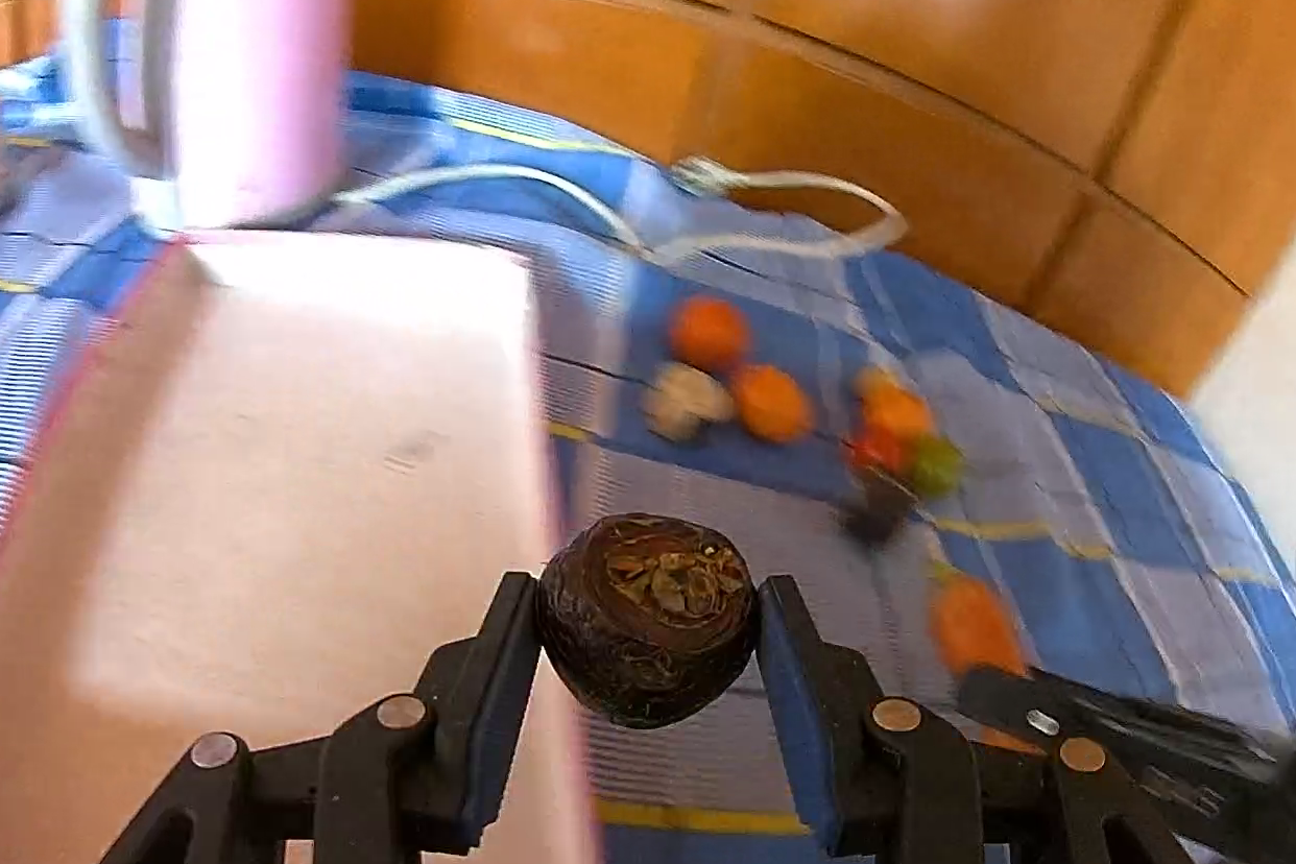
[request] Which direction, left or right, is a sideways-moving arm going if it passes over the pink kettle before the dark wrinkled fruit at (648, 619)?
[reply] Right
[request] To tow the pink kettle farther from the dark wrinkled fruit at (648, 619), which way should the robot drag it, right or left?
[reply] Left
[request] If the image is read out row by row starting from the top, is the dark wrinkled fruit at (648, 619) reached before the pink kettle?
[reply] No
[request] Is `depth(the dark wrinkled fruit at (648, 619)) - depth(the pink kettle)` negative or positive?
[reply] Negative
